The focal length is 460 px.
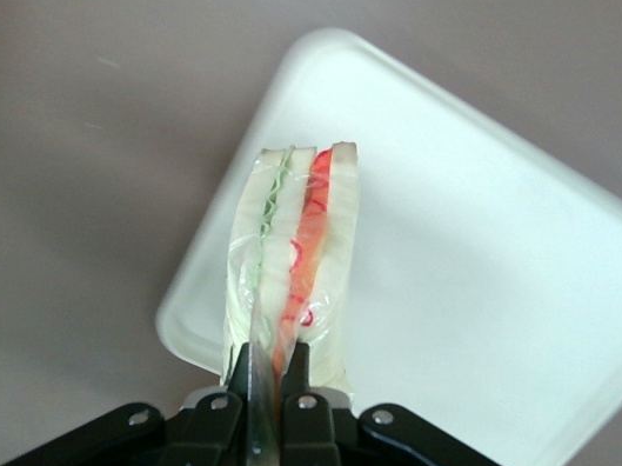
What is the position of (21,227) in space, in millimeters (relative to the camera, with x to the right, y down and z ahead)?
(-208, -4, 326)

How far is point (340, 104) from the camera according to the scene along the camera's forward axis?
0.30m

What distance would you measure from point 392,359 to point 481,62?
9.18 inches

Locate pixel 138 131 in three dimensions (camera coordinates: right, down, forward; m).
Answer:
(-0.116, -0.069, 0.304)

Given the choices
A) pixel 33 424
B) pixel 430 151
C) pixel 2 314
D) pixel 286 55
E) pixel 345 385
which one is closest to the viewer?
pixel 345 385

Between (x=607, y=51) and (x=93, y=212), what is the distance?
36.7 centimetres

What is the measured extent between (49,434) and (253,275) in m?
0.35

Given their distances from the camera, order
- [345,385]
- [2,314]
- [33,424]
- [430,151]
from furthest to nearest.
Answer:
[33,424]
[2,314]
[430,151]
[345,385]

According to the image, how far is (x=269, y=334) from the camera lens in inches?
5.82

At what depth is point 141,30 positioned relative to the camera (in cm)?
28.2

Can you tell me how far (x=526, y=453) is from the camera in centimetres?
41.7

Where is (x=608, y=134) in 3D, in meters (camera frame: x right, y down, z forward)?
(0.209, -0.069, 0.316)

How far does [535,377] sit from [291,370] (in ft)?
1.07

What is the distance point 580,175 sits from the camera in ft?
1.07

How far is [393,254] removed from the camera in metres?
0.34

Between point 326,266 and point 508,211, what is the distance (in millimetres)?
221

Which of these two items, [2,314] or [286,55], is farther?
[2,314]

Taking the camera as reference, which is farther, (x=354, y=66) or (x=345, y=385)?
(x=354, y=66)

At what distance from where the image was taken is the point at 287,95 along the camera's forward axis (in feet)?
0.98

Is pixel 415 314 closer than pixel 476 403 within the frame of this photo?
Yes

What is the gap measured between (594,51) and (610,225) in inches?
5.04

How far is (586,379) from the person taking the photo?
390 millimetres

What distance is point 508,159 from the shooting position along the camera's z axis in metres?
0.32
